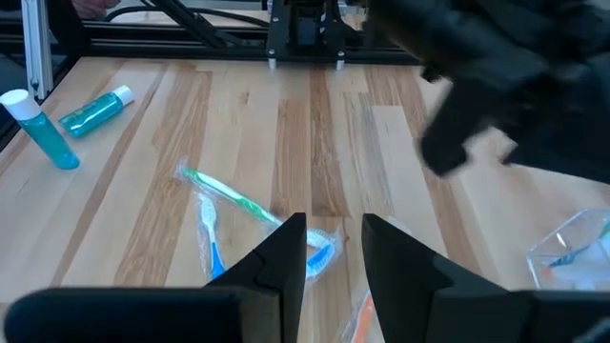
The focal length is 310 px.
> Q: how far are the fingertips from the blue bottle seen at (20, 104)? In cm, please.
I'd put it at 33.7 centimetres.
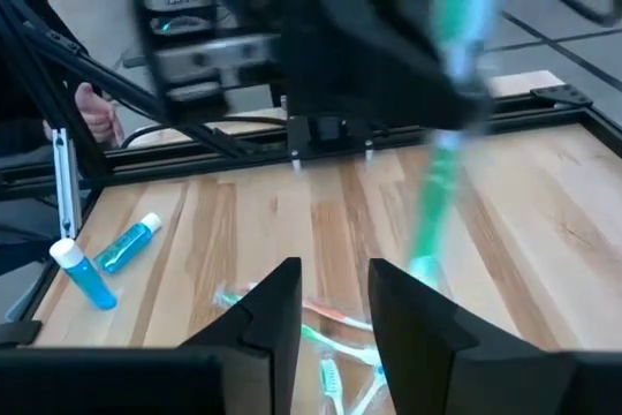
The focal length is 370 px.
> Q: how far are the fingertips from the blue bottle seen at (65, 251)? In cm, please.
I'd put it at 34.0 centimetres.
